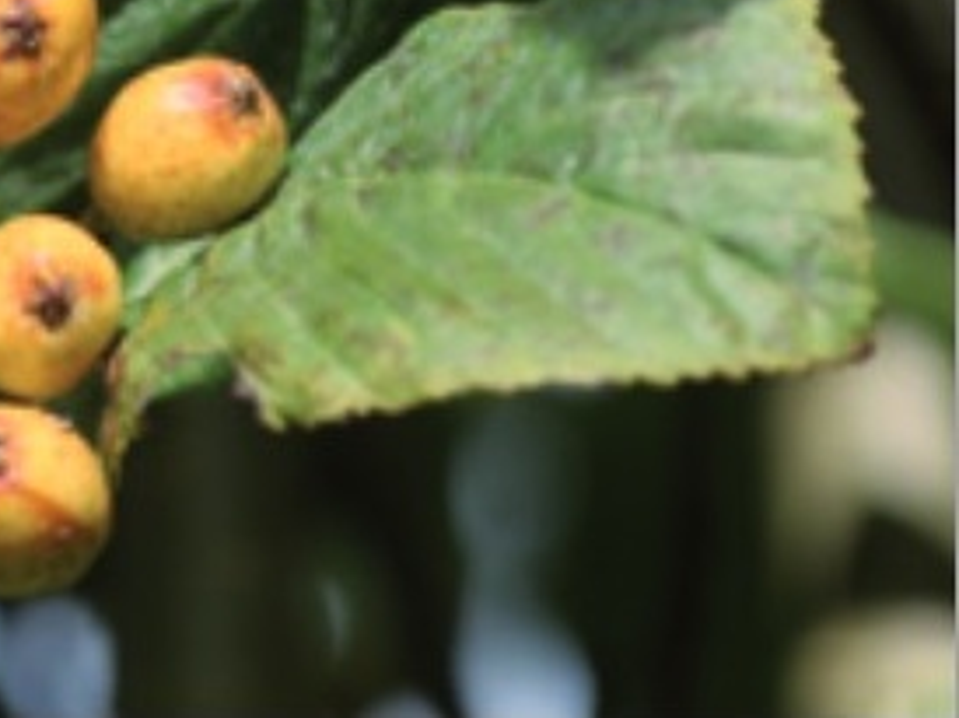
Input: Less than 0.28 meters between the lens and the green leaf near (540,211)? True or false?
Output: False
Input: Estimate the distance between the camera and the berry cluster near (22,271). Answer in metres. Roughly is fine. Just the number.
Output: 0.43
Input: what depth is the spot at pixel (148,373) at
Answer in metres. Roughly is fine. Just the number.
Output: 0.42
